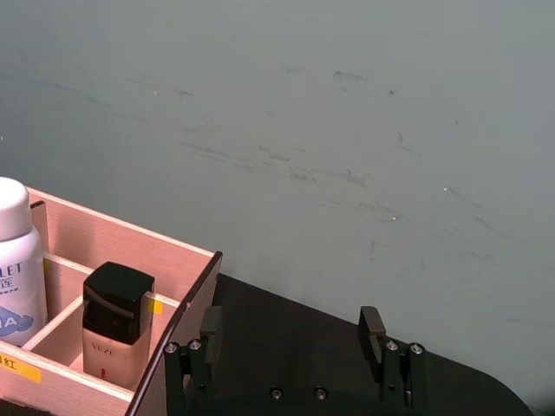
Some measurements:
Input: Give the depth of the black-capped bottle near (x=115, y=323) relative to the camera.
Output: 8.6 in
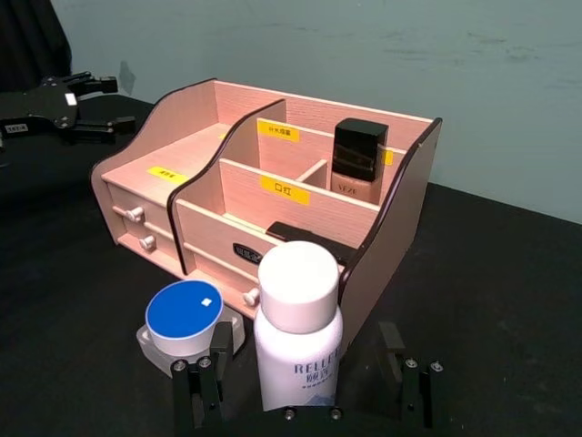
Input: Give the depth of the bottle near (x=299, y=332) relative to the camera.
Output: 6.2 in
